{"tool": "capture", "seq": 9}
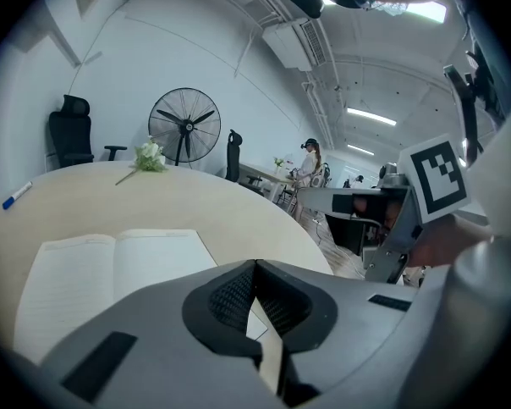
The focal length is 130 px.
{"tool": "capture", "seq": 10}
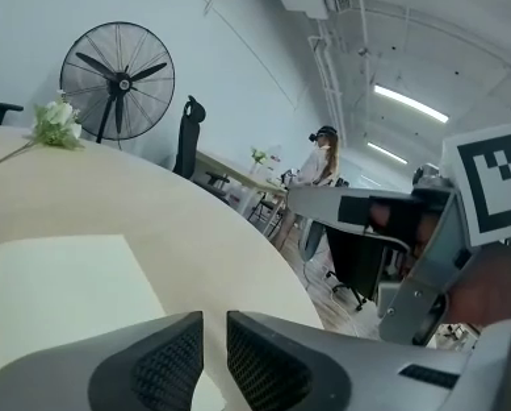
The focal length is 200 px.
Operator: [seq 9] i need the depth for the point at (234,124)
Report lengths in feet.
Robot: Seen from the camera, the point at (234,124) lies at a depth of 6.2 ft.
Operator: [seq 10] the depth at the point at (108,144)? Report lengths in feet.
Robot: Relative to the camera, the point at (108,144) sits at a depth of 4.4 ft.
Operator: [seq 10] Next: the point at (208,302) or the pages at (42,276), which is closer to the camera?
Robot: Of the point at (208,302) and the pages at (42,276), nearest the camera position is the pages at (42,276).
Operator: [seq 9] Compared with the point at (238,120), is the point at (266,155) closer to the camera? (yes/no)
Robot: No.
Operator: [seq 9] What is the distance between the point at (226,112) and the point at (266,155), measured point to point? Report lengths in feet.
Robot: Taking depth into account, the point at (226,112) and the point at (266,155) are 4.6 ft apart.
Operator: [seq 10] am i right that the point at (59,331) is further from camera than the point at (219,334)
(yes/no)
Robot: No.
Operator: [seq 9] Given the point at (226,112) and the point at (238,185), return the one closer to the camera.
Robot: Of the point at (226,112) and the point at (238,185), nearest the camera position is the point at (238,185).
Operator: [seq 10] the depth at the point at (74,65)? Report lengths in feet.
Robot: The point at (74,65) appears at a camera distance of 2.3 ft.
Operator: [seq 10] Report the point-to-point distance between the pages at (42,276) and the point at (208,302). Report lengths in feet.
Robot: A straight line from the pages at (42,276) to the point at (208,302) would be 0.6 ft long.
